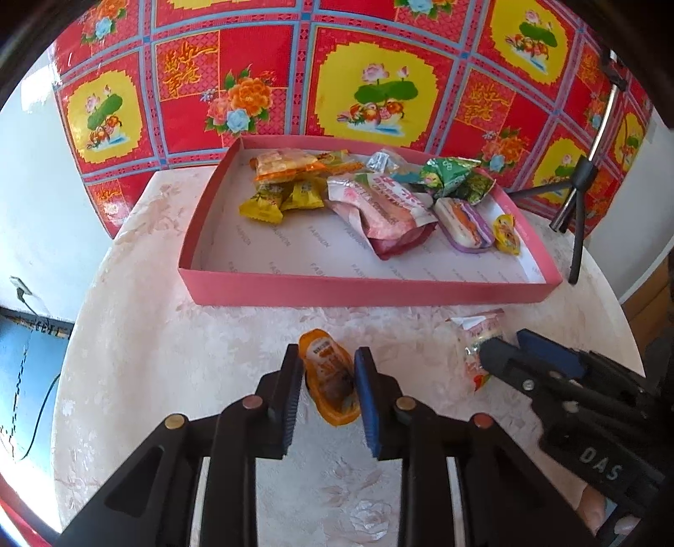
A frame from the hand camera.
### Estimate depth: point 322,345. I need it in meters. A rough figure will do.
The depth is 0.11 meters.

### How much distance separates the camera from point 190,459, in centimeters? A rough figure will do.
Around 6 centimeters.

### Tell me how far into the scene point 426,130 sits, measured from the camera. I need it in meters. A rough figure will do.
About 0.21 meters.

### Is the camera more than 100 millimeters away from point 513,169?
Yes.

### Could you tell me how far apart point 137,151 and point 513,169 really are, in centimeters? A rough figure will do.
About 45 centimeters apart.

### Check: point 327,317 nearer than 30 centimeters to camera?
Yes.

